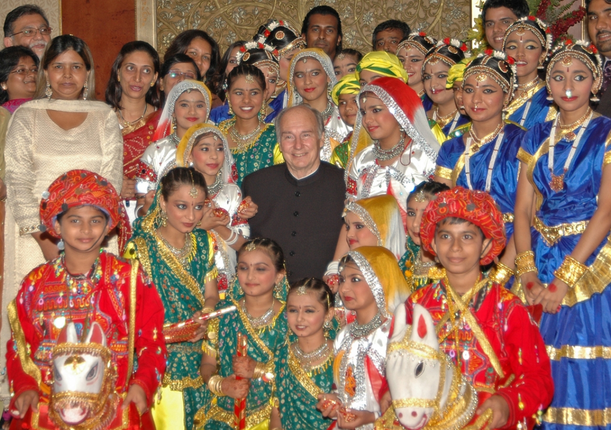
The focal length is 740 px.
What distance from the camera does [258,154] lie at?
5.10 metres

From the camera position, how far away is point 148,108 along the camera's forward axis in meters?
5.52

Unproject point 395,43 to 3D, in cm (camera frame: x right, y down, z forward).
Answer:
(79, -150, 646)

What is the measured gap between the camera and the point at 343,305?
12.6 feet

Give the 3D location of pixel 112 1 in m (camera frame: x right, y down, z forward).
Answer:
(-2.05, -2.26, 7.83)

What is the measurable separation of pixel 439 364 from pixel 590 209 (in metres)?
1.53

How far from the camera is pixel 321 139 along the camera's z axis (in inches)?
183

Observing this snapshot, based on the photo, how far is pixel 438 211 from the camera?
3.14 metres

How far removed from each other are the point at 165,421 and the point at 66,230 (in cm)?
142

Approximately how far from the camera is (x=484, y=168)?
426 centimetres

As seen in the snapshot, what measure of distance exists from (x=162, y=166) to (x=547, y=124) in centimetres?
248

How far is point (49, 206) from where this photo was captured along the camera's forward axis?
3186mm

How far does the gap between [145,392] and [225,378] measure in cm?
90

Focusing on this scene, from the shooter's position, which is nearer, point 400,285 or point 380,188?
point 400,285

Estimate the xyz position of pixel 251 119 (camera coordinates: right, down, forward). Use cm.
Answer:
(-38, -67, 520)

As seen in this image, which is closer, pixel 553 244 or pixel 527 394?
pixel 527 394

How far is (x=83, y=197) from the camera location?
316 cm

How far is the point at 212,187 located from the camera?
15.5 ft

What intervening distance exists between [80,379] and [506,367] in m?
1.68

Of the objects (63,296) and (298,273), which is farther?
(298,273)

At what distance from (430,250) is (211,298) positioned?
1472mm

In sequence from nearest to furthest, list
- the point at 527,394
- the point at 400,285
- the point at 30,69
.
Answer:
the point at 527,394 < the point at 400,285 < the point at 30,69

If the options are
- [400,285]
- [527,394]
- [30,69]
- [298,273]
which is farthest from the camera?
[30,69]
